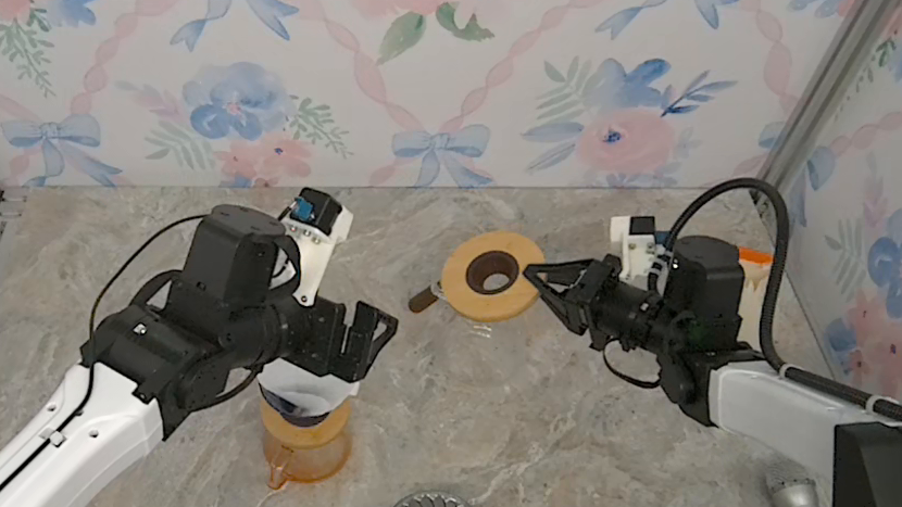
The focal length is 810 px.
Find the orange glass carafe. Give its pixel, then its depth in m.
(299, 446), 0.870 m
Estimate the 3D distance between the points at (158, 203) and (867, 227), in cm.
96.7
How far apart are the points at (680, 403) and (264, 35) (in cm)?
67.6
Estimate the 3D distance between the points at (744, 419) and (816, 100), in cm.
65.7
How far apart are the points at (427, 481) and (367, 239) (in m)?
0.381
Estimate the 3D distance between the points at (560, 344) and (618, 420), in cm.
12.4
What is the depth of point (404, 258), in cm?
115.7
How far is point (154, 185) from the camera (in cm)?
123.7
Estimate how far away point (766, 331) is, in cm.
68.8
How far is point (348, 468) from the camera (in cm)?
95.0
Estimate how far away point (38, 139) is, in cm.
119.3
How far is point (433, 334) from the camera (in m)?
1.078
